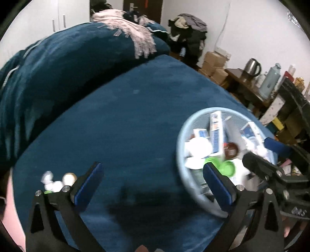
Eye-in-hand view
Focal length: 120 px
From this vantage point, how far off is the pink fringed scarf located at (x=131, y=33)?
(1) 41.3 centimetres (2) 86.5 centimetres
1
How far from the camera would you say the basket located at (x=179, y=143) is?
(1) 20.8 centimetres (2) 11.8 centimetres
1
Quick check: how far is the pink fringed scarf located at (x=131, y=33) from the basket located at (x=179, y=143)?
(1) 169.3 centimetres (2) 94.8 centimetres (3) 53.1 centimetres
3
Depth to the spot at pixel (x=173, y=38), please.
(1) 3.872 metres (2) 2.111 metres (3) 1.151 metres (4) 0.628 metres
3
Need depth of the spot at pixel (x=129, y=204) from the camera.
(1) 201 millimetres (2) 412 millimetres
1
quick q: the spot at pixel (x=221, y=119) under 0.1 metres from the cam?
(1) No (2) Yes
1
